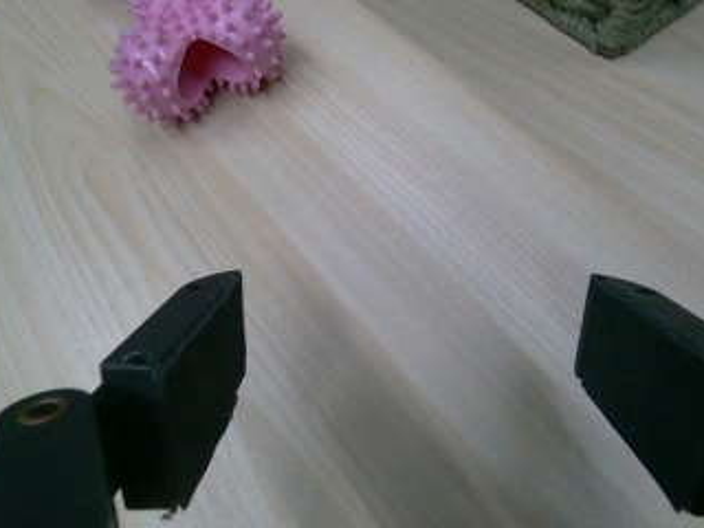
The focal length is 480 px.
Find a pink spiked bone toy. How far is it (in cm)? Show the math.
Position in the image: (201, 45)
Opposite edges: (111, 62), (280, 62)
Apparent size = 280 - 111 = 169 px
True size: about 5.4 cm
Distance from the camera = focal length * true size / apparent size = 480 * 5.4 / 169 = 15.3 cm
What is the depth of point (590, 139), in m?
0.150
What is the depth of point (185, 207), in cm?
15.7
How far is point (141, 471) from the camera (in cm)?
6.6
